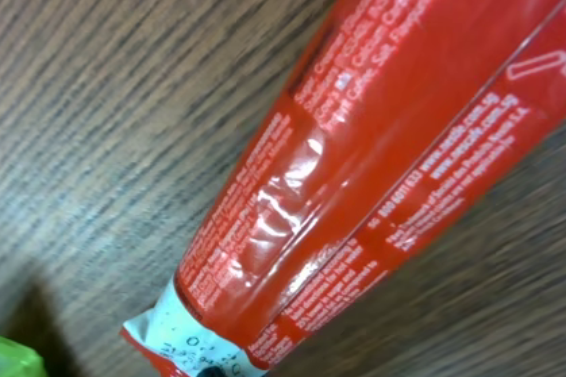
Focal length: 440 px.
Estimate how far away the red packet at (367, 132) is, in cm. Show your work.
Physical size ~ 3.2 cm
Opposite edges: (300, 59), (450, 222)
Size in the image = sqrt((450 - 300)**2 + (222 - 59)**2) = 222 px
Depth = focal length * physical size / size in the image = 440 * 3.2 / 222 = 6.3 cm
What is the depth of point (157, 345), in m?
0.091
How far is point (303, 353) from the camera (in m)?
0.093
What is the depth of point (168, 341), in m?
0.089
